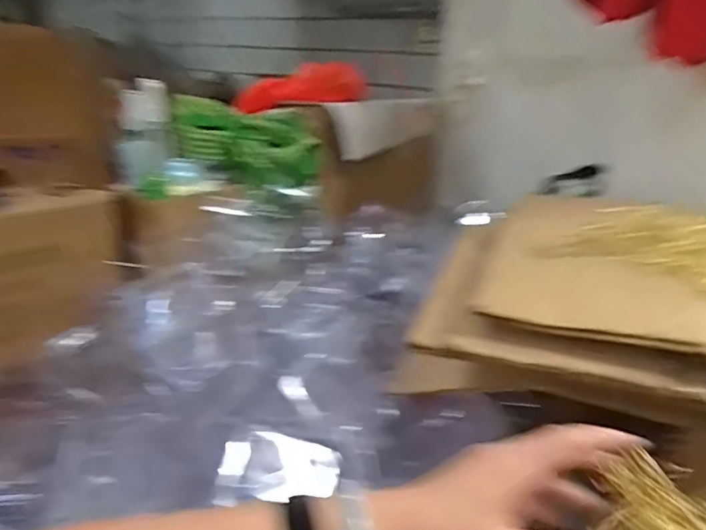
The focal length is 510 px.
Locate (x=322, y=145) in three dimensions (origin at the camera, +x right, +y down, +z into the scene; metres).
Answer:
(-0.043, -0.170, 0.725)

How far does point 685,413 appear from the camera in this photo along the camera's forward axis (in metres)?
0.381

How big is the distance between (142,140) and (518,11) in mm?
684

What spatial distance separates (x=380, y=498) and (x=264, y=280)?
37.7cm

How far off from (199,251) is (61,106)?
0.307 metres

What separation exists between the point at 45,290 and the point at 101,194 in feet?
0.440

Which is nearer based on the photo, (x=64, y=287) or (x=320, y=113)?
(x=64, y=287)

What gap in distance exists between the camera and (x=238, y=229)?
2.084 ft

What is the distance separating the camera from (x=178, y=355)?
1.908 ft

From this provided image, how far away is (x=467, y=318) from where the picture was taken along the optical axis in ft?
1.448

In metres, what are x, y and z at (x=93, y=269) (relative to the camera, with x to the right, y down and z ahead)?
(-0.295, 0.005, 0.579)

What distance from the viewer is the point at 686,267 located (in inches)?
18.68

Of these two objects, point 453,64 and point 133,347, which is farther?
point 453,64

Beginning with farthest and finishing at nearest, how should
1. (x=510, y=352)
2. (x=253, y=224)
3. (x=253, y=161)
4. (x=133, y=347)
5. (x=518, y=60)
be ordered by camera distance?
(x=518, y=60) → (x=253, y=161) → (x=253, y=224) → (x=133, y=347) → (x=510, y=352)

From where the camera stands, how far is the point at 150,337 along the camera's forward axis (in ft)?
1.851

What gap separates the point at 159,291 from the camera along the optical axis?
55.9 cm

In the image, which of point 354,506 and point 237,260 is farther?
point 237,260

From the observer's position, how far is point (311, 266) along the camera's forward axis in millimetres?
636

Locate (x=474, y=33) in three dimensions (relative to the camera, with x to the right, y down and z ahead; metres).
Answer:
(0.228, -0.434, 0.950)

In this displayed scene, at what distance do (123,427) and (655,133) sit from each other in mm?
742

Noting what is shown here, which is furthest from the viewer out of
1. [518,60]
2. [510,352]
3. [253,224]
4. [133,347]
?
[518,60]

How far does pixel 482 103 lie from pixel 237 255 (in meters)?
0.636

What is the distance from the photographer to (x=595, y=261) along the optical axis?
1.712 ft
